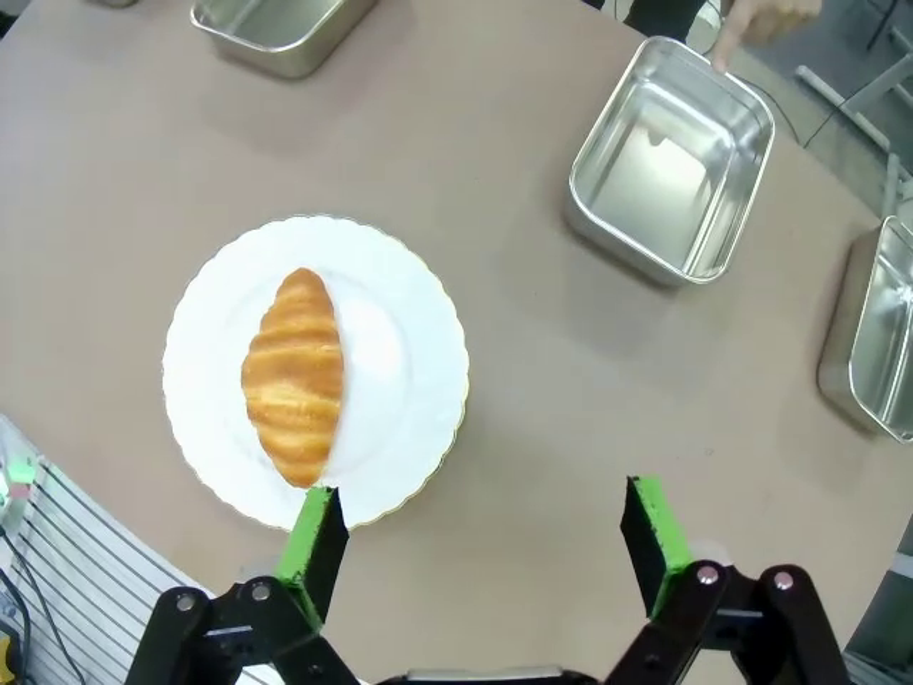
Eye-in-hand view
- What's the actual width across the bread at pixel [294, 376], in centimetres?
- 6.9 centimetres.
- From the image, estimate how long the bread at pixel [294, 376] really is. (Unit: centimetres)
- 14.4 centimetres.
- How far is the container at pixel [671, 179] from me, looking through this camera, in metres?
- 0.378 metres.
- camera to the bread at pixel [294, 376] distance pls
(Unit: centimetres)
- 31.2 centimetres.
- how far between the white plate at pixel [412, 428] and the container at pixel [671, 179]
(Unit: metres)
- 0.283 metres.
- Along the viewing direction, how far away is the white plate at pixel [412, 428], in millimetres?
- 349 millimetres.
